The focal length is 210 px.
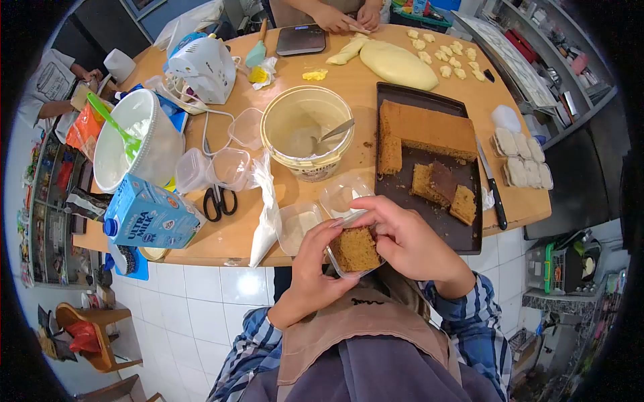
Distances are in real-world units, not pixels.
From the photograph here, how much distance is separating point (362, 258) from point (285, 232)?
6.17 inches

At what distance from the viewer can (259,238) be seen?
1.061 feet

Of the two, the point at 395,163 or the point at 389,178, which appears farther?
the point at 389,178

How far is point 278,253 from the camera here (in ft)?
1.18

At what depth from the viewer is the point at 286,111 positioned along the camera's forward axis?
0.997 feet

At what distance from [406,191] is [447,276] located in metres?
0.21

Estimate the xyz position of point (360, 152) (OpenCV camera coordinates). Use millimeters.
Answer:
(73, -97, 386)

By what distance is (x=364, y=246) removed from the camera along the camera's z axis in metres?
0.24

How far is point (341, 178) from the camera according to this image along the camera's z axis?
376mm

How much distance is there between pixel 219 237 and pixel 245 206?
84 millimetres

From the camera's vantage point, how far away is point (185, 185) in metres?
0.33

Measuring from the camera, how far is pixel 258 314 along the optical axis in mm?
313

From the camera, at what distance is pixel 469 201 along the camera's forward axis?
336 millimetres

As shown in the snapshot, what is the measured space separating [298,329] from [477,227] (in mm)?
382

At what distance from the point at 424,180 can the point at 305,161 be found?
0.23 meters

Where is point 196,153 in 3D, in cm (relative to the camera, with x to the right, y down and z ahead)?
(-24.3, -9.6, 33.9)

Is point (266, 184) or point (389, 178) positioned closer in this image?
point (266, 184)

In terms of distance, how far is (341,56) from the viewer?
42.6cm

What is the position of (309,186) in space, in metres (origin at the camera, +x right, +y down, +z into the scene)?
(-0.023, -0.029, 0.379)

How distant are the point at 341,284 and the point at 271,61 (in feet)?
1.68
